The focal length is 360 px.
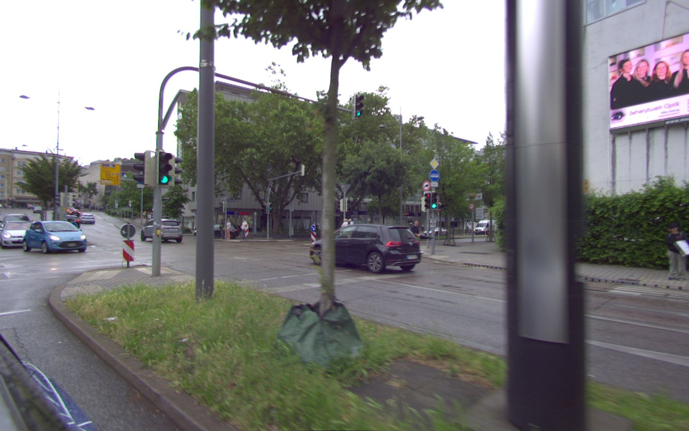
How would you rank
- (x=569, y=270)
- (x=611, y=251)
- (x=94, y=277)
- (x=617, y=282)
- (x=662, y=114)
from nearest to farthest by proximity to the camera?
(x=94, y=277) < (x=617, y=282) < (x=569, y=270) < (x=611, y=251) < (x=662, y=114)

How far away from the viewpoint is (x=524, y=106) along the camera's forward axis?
6.87 ft

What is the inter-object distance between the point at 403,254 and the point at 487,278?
2.59m

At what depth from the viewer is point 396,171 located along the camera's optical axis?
28.4 m

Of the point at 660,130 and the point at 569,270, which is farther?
the point at 660,130

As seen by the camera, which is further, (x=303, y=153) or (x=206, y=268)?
(x=303, y=153)

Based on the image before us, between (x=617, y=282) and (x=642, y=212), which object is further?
(x=642, y=212)

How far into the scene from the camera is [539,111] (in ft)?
6.69

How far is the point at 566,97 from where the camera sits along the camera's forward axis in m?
1.96

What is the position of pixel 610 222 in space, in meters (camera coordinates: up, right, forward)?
(-0.31, 9.90, 13.06)

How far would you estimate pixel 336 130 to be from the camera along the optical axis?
3.56 meters

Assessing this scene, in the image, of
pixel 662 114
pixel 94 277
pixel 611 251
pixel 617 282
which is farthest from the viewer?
pixel 662 114

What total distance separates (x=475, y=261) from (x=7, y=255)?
20329 millimetres

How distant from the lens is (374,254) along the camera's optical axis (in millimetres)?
10623

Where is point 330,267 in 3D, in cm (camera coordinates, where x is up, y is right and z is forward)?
(-171, -28, 1184)

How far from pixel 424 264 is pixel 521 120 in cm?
862

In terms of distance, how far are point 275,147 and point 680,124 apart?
97.0 ft

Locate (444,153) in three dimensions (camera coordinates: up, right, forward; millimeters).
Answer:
(3932, 6992, 23873)

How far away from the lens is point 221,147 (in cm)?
3744

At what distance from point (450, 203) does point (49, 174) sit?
33.0 meters

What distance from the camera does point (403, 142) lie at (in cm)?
4302

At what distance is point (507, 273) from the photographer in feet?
39.5

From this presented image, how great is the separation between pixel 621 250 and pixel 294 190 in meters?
43.1
